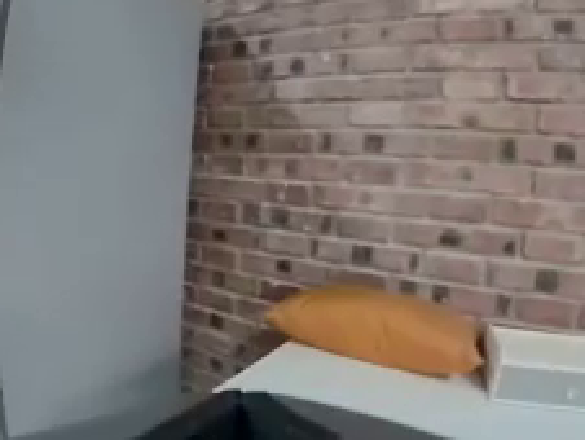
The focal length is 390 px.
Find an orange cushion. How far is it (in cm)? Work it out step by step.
Position in the image: (361, 322)
Edges: (368, 361), (385, 293)
Apparent size = √((385 − 368)² + (361 − 293)²) = 70 px
Actual size ≈ 12.1 cm
Distance from the camera = focal length × actual size ÷ apparent size = 390 × 12.1 ÷ 70 = 67.4 cm
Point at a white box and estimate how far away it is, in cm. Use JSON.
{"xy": [529, 363], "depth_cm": 48.7}
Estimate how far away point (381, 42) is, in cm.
76.1
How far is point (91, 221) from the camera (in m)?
0.696
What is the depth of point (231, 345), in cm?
97.0
